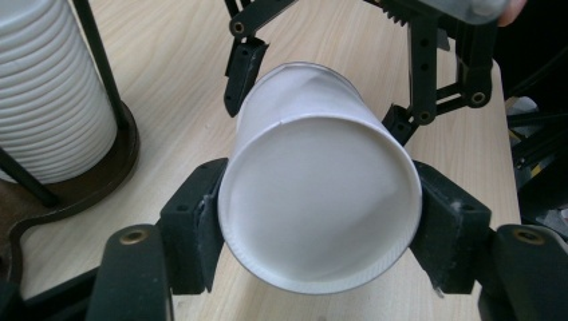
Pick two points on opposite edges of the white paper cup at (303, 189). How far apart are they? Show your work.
Real size ≈ 5.1 cm
Endpoints: (231, 248), (382, 127)
Size in the image = √((382 − 231)² + (248 − 127)²) = 193 px
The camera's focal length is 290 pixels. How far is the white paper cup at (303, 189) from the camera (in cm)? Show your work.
Depth = focal length × real size ÷ size in the image = 290 × 5.1 ÷ 193 = 7.7 cm
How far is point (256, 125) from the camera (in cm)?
7.9
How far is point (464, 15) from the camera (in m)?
0.062
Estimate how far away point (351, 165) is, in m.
0.075
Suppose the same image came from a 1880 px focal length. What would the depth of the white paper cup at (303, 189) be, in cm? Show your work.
Depth = focal length × real size ÷ size in the image = 1880 × 5.1 ÷ 193 = 49.7 cm
